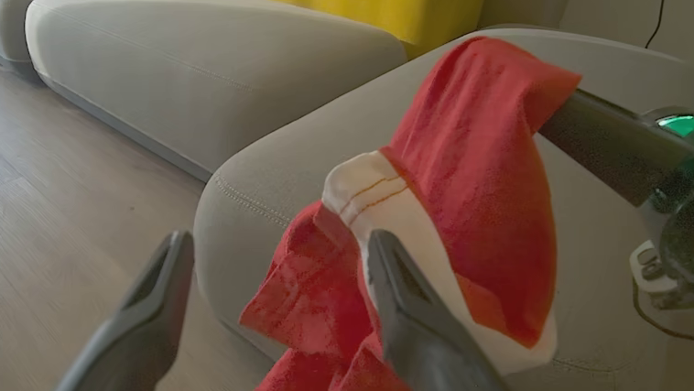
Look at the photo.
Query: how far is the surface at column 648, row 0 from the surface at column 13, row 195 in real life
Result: 1780 mm
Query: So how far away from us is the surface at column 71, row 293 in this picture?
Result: 785 mm
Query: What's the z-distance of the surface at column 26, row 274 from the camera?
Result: 808 mm
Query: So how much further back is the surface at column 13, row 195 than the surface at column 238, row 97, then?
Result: 157 mm
